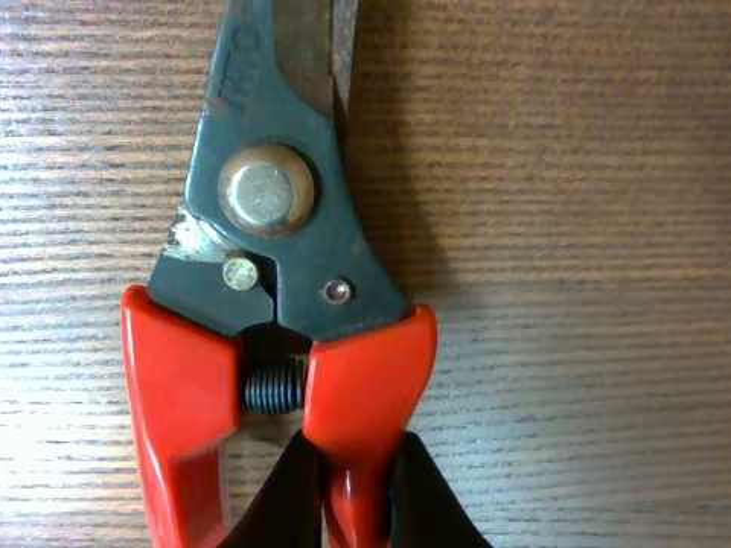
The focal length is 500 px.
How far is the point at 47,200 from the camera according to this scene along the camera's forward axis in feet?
0.27

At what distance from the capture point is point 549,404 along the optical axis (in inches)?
4.00

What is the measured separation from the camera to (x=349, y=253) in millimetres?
76

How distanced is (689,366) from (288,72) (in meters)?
0.10

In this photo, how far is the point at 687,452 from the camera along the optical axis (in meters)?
0.11

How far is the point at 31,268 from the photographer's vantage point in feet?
0.29

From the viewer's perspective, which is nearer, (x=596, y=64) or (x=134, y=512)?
(x=596, y=64)

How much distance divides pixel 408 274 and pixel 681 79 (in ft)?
0.18

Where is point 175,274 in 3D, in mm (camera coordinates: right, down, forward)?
(-29, 0, 76)

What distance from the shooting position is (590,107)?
0.08m

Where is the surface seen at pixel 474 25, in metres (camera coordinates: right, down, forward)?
(0.017, -0.039, 0.078)

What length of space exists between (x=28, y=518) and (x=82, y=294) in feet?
0.18

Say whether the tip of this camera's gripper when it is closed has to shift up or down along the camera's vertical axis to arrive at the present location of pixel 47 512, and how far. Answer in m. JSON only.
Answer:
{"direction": "down", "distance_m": 0.017}

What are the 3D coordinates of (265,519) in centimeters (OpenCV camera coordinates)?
(-1.2, 3.0, 6.0)

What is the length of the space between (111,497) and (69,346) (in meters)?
0.04

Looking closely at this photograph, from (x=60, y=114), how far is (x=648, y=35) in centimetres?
9.7

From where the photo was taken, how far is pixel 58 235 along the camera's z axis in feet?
0.28

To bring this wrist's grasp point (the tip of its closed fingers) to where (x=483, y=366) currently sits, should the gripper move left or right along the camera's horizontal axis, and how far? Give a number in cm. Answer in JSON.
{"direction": "right", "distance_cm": 2.5}

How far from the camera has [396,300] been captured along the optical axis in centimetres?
7.8

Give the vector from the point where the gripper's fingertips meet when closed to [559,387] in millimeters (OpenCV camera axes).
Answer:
(41, -11, 6)

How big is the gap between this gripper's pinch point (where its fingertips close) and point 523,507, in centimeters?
4.4

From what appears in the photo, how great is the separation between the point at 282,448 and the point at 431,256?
0.165ft

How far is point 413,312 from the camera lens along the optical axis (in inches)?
3.19

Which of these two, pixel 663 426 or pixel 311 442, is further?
pixel 663 426
